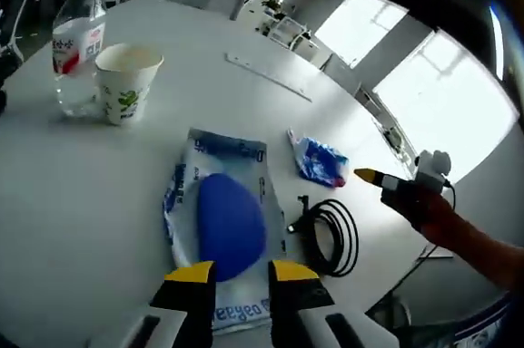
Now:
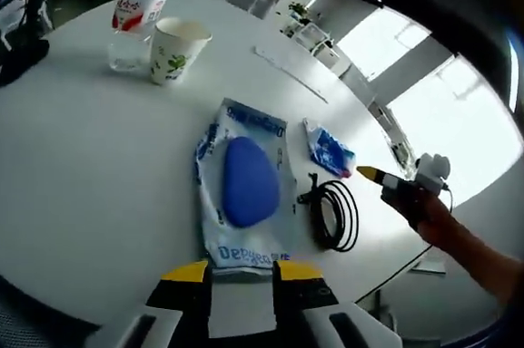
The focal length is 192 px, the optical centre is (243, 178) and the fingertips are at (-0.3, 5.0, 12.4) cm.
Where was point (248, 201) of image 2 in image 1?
[230, 250]
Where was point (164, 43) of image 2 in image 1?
[108, 81]
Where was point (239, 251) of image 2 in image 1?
[224, 310]
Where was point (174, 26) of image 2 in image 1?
[114, 60]
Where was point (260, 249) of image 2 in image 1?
[248, 300]
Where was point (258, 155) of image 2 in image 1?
[236, 191]
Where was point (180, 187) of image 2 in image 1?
[152, 245]
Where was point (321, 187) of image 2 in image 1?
[313, 209]
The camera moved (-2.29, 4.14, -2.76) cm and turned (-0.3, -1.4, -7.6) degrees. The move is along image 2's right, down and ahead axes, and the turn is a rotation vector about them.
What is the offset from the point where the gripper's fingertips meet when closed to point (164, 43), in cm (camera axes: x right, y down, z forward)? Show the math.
Same point in image 1: (108, 81)
Lens distortion: too large to triangulate
Estimated depth ≈ 15.7 cm
Right of the camera ≈ -8.5 cm
Down from the camera ≈ -14.6 cm
From the fingertips = (right, down, depth) - fingertips = (-8.5, -14.6, 15.7) - (-0.3, 5.0, 12.4) = (-8.2, -19.6, 3.3) cm
Between the fingers? no
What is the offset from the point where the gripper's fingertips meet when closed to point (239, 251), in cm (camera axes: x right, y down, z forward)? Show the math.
Same point in image 1: (224, 310)
Lens distortion: too large to triangulate
Estimated depth ≈ 15.8 cm
Right of the camera ≈ -0.3 cm
Down from the camera ≈ 6.4 cm
From the fingertips = (right, down, depth) - fingertips = (-0.3, 6.4, 15.8) - (-0.3, 5.0, 12.4) = (0.0, 1.4, 3.4) cm
Between the fingers? no
